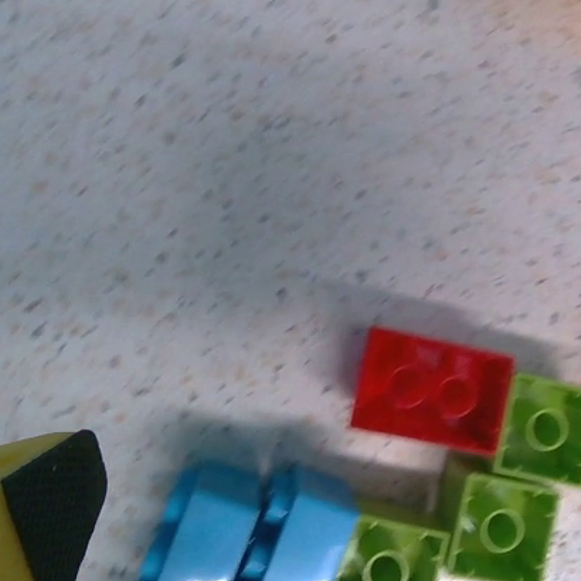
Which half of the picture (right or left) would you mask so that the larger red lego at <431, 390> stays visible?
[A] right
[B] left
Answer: B
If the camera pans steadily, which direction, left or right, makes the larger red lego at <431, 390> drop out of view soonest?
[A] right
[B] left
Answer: B
